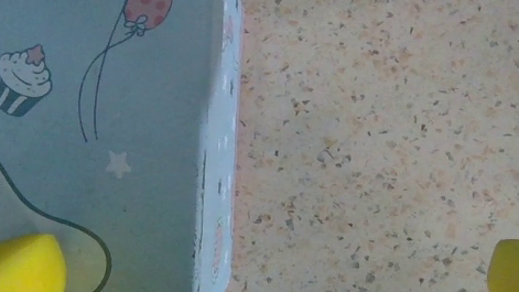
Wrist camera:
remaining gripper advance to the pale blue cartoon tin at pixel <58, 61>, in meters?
That'd be 0.022 meters.
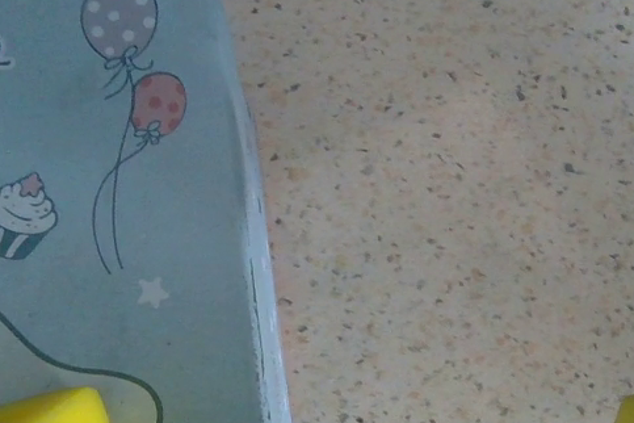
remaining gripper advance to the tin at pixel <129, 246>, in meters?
That'd be 0.017 meters.
